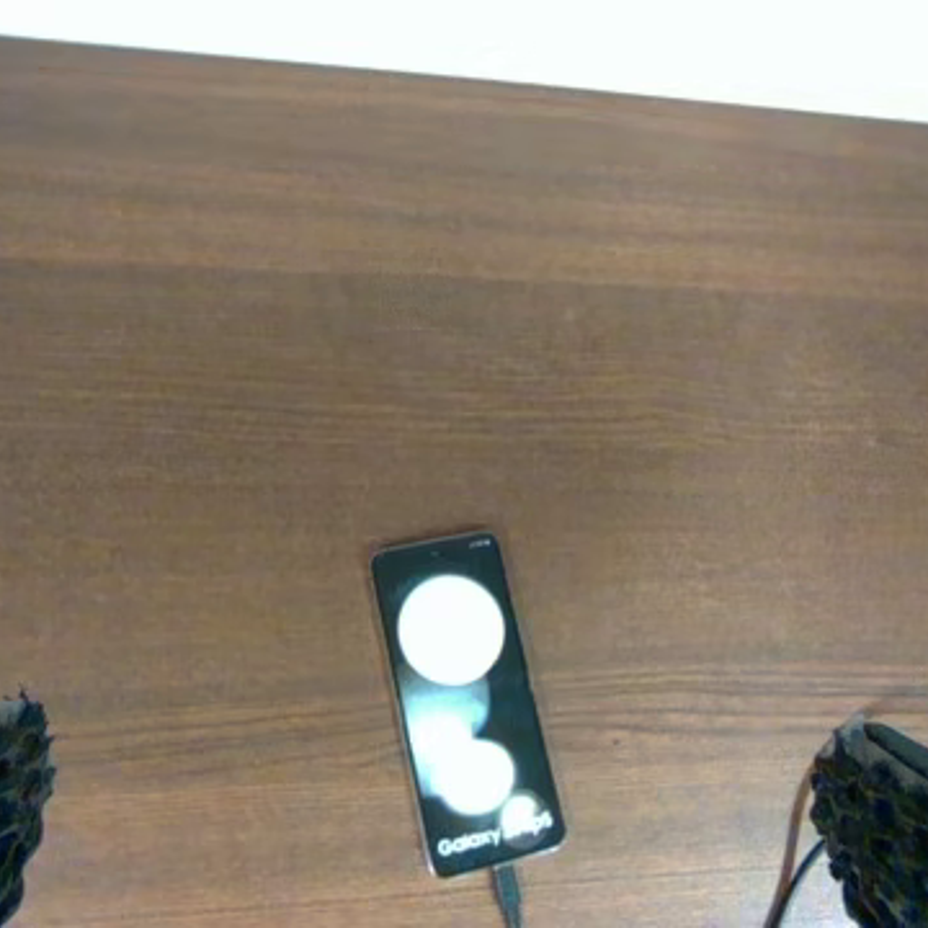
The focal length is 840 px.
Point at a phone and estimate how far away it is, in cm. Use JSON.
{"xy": [483, 774], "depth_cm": 42.5}
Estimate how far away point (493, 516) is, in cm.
47.1
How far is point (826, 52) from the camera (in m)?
0.544
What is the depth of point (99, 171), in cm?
48.4
